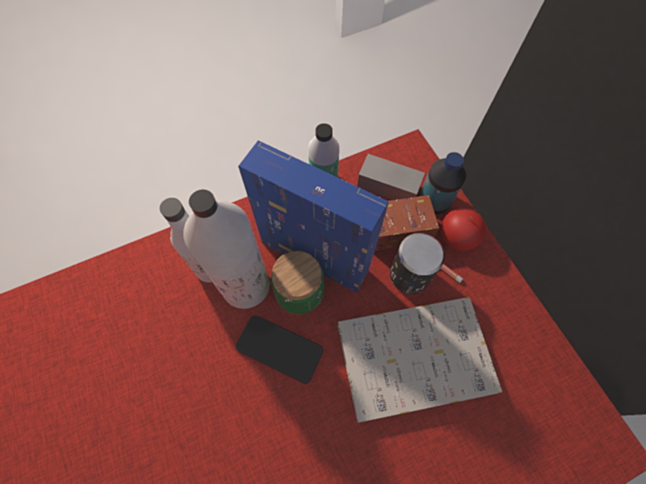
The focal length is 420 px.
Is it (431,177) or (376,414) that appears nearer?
(376,414)

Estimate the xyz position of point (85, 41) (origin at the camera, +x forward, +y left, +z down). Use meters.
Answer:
(2.025, 1.140, -0.965)

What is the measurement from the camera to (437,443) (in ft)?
2.185

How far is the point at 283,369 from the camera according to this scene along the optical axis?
0.704 meters

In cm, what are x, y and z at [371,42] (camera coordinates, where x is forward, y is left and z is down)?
(203.0, -23.2, -96.3)

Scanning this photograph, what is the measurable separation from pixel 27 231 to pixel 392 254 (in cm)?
150.2

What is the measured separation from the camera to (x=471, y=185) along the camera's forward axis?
1206 millimetres

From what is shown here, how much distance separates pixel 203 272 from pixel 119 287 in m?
0.175

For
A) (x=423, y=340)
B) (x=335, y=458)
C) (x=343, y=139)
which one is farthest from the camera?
(x=343, y=139)

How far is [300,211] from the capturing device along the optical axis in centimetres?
59.2

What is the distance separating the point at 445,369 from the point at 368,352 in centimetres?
12.7

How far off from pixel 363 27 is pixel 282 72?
47.5cm

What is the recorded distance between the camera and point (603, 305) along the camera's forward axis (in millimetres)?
916

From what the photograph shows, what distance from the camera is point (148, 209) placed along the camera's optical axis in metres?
1.651

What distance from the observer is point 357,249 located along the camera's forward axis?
0.602 meters

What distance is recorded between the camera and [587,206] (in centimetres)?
84.9

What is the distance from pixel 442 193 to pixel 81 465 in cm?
73.9

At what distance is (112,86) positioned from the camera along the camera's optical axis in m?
1.909

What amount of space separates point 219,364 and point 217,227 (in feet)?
0.999

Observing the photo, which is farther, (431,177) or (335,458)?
(431,177)

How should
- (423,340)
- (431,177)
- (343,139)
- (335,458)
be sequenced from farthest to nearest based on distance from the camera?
(343,139)
(431,177)
(423,340)
(335,458)

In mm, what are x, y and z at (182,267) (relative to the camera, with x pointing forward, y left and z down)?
(786, 263, 47)
